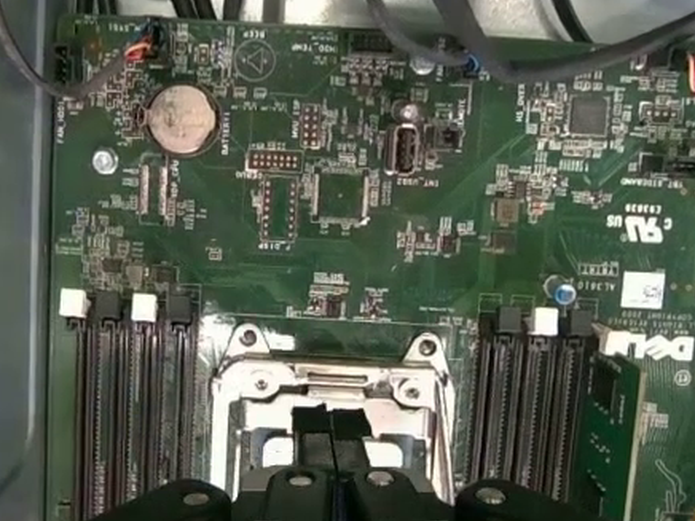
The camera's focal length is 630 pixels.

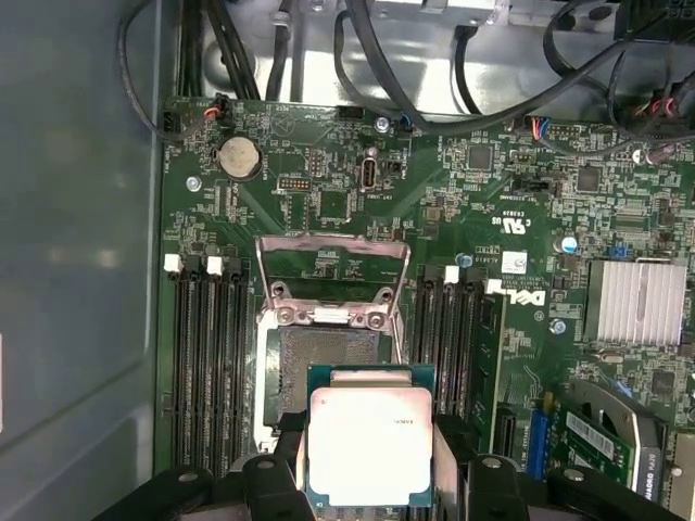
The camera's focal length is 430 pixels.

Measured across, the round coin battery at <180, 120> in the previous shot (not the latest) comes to two centimetres.
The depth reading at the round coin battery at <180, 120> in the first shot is nineteen centimetres.
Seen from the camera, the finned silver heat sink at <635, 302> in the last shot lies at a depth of twenty-two centimetres.
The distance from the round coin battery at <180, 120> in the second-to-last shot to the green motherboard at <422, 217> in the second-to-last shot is eight centimetres.
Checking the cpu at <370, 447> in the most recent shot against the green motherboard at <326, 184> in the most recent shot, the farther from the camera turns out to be the green motherboard.
